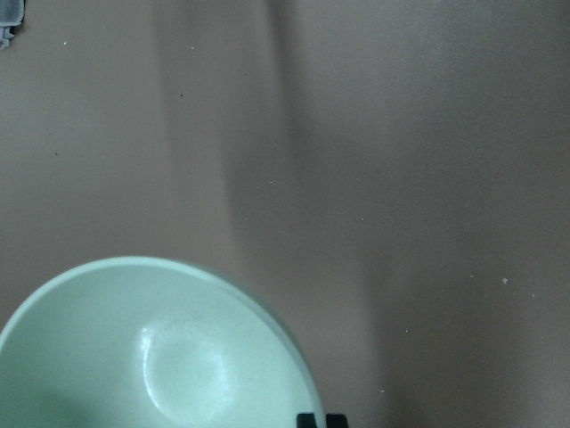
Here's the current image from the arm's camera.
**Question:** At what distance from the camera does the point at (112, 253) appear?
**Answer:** 414 mm

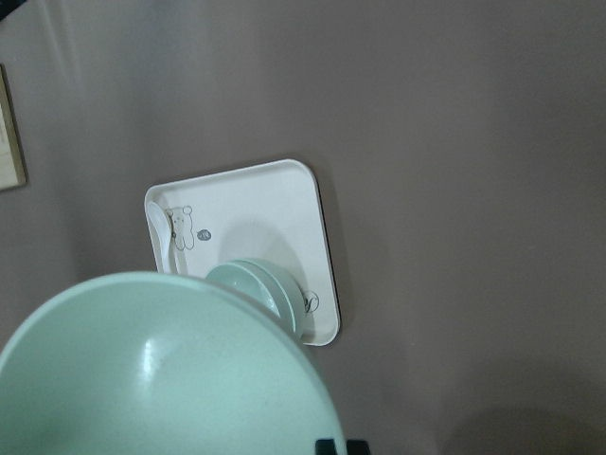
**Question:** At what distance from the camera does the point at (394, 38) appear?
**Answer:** 408 mm

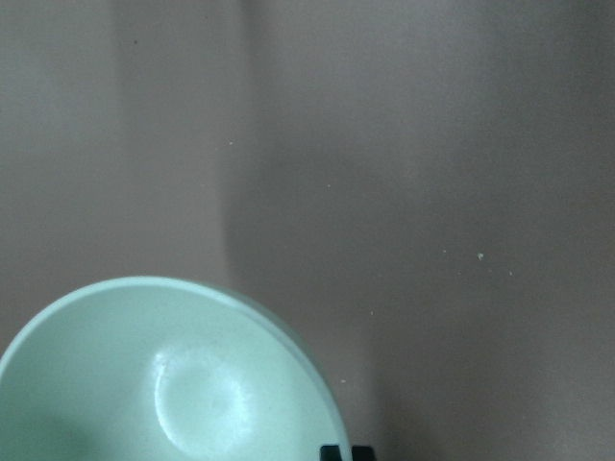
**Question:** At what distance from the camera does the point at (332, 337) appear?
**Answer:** 290 mm

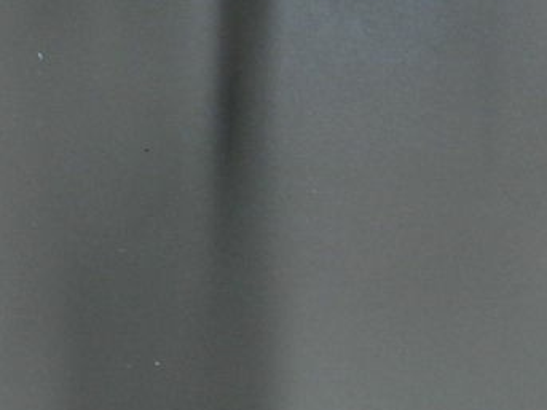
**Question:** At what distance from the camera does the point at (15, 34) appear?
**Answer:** 347 mm

